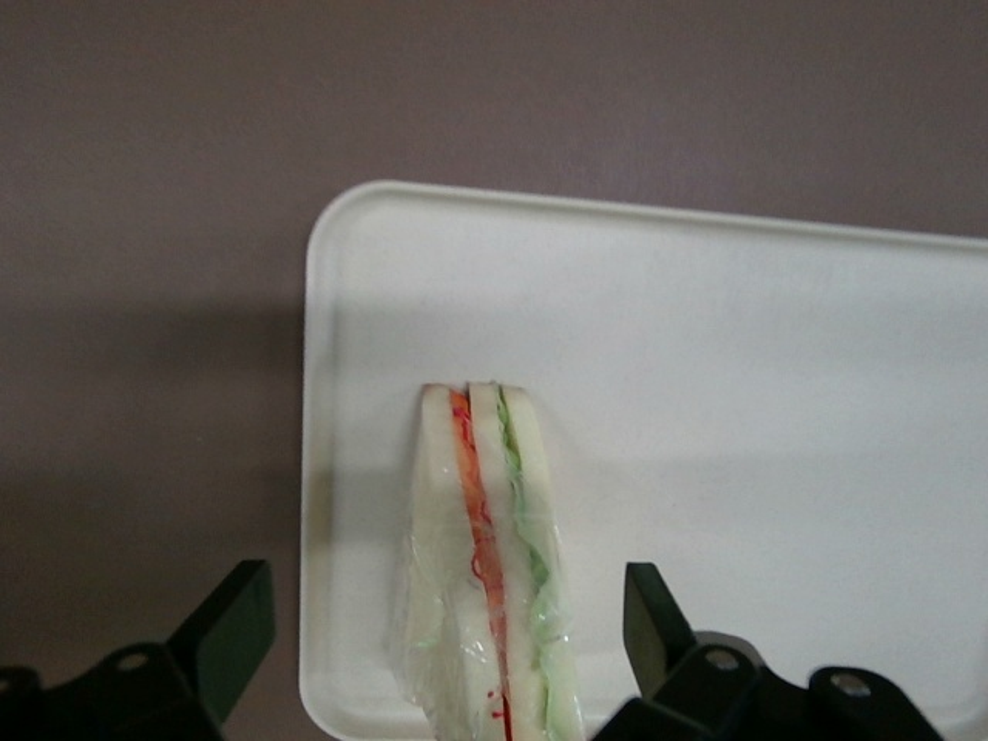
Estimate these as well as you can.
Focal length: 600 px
**How much farther forward along the gripper's axis is the tray near column 772, row 386 than the fingertips? (Unit: cm)**
12.3 centimeters

**Tell me the up/down offset of the tray near column 772, row 386 relative to the end effector's line of sight in the wrist image. (Unit: cm)**
up: 2.8 centimeters

**lateral offset of the tray near column 772, row 386 from the gripper fingers? (Unit: cm)**
right: 14.2 centimeters

